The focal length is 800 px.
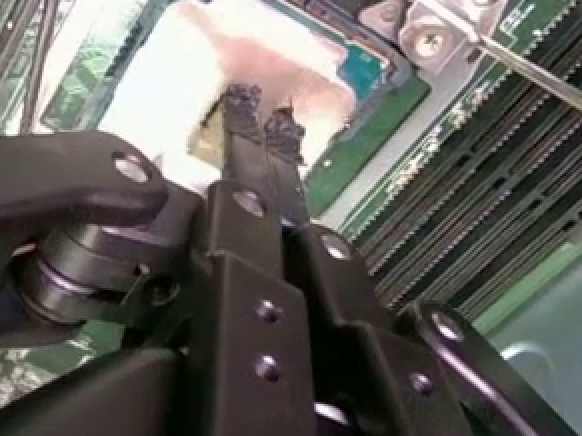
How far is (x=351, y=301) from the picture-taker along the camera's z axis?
11.4 centimetres

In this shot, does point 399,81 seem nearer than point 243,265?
No

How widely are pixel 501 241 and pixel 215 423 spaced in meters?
0.131

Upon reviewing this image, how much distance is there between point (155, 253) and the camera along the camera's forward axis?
11.1 centimetres

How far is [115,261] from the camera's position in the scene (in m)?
0.108

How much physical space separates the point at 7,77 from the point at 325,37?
6.6 cm

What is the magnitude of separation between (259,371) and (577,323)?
0.127m

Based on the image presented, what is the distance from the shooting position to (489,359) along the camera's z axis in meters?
0.119

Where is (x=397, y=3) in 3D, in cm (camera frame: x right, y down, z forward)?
(2.0, -4.1, 15.5)

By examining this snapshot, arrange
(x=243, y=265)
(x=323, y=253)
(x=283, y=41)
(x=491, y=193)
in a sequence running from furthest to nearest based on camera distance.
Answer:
(x=491, y=193)
(x=283, y=41)
(x=323, y=253)
(x=243, y=265)

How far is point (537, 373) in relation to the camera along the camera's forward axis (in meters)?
0.194

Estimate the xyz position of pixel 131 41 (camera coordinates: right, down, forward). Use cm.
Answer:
(-3.2, -3.6, 15.7)

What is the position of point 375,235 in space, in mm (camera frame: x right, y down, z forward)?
(19, 4, 188)

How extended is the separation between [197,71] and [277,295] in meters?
0.071

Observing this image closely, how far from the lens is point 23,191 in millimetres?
92

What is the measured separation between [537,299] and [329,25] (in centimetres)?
8.9

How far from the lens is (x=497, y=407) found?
0.109 metres

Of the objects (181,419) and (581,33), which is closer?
(181,419)

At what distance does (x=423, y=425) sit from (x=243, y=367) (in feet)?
0.070

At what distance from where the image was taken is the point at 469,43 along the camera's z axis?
0.519 feet

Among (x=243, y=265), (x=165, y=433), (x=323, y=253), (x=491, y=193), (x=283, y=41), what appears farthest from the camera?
(x=491, y=193)

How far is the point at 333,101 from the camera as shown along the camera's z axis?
0.527ft
